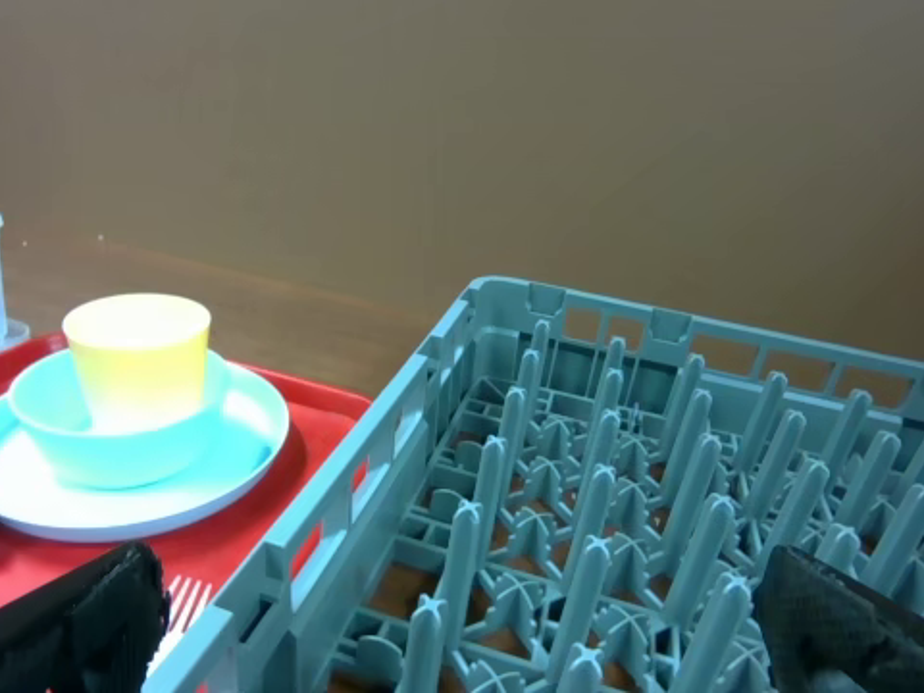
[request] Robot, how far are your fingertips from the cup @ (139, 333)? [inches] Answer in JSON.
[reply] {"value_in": 13.1}
